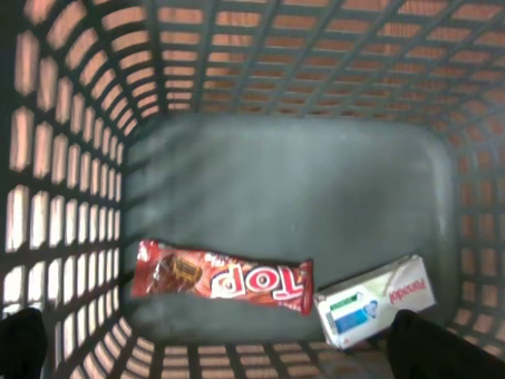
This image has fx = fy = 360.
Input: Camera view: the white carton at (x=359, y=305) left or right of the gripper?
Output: Right.
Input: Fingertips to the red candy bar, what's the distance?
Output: 0.256 m.
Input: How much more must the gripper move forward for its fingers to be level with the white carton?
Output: 0.194 m.
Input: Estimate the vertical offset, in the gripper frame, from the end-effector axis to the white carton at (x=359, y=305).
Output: Down 0.168 m.
